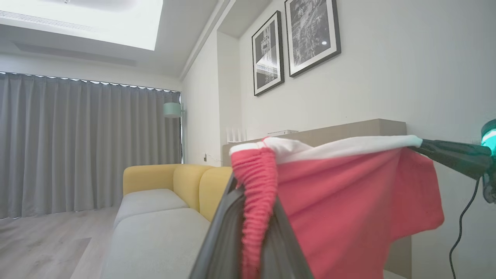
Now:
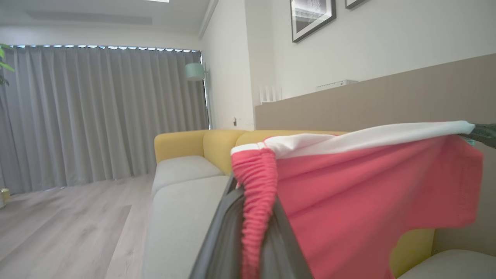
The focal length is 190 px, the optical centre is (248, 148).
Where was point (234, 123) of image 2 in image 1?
[204, 159]
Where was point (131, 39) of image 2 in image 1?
[114, 76]
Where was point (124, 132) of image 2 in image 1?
[93, 163]
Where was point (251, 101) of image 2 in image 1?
[219, 140]
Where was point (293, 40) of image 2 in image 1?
[255, 94]
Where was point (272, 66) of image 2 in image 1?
[239, 112]
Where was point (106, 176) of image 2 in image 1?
[67, 208]
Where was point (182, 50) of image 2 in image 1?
[162, 90]
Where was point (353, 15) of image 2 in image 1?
[296, 82]
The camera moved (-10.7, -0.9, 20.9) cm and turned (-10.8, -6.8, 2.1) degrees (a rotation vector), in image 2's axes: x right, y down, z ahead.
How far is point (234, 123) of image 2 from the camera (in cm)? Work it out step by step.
Same point in image 1: (204, 159)
Lens distortion: small
Corrected for the turn = (204, 159) rotated by (10.8, 6.8, -2.1) degrees = (227, 124)
Parallax in x = 227 - 234 = -7 px, too small to triangulate
Depth by eye ≈ 232.5 cm
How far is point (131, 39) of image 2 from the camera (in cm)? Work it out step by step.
Same point in image 1: (114, 76)
Lens distortion: small
Corrected for the turn = (114, 76) rotated by (10.8, 6.8, -2.1) degrees = (132, 44)
Parallax in y = 44 - 39 = 5 px, too small to triangulate
Depth by eye ≈ 294.5 cm
